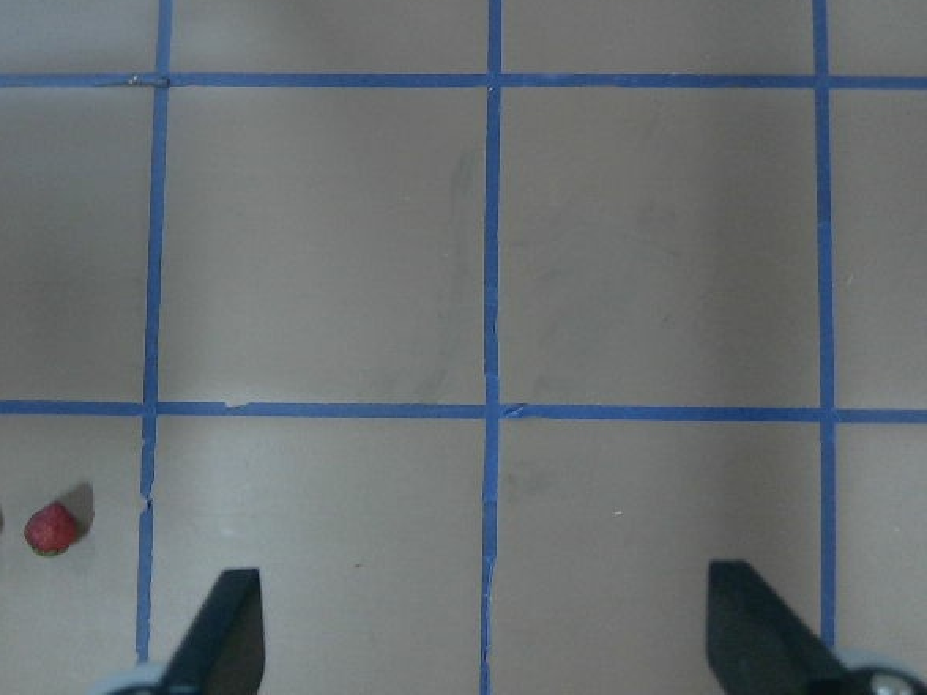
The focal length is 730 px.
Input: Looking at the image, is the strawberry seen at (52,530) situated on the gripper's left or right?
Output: For the strawberry seen at (52,530), it's left.
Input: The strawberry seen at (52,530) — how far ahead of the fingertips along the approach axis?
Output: It's 31.8 centimetres.
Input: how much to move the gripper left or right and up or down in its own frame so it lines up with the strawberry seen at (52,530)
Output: It's 26.6 centimetres left and 11.9 centimetres down in the gripper's frame.
